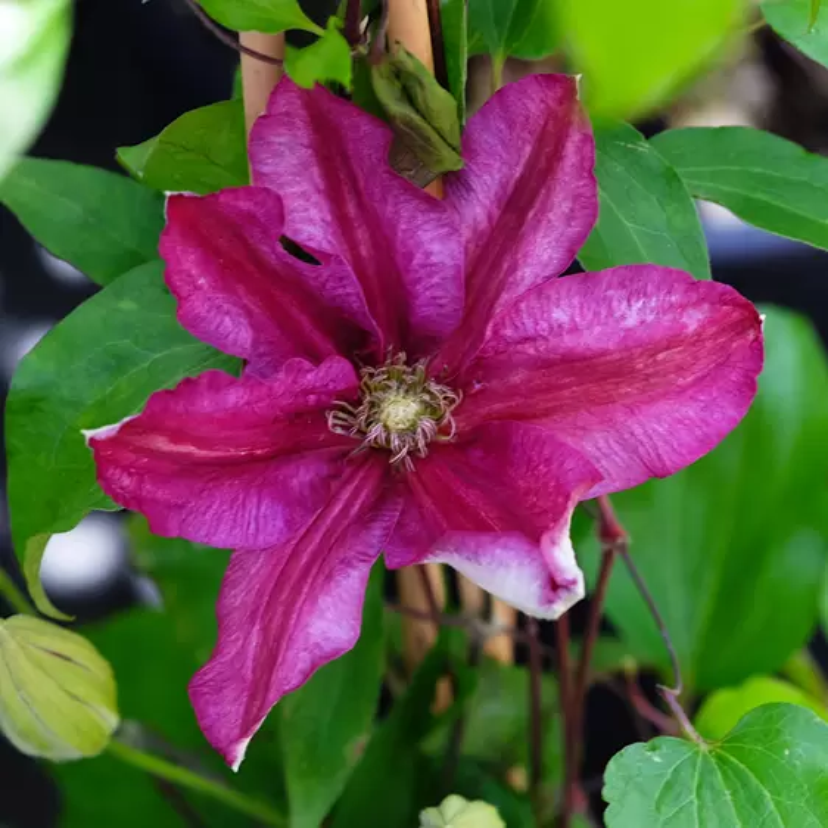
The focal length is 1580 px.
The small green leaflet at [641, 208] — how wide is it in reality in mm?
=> 27 mm
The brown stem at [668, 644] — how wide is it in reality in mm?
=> 2 mm
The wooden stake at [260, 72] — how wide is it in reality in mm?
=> 8 mm
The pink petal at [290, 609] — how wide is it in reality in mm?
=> 29 mm
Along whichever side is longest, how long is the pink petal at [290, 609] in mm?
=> 66 mm
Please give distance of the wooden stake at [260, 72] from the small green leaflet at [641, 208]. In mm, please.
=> 87 mm
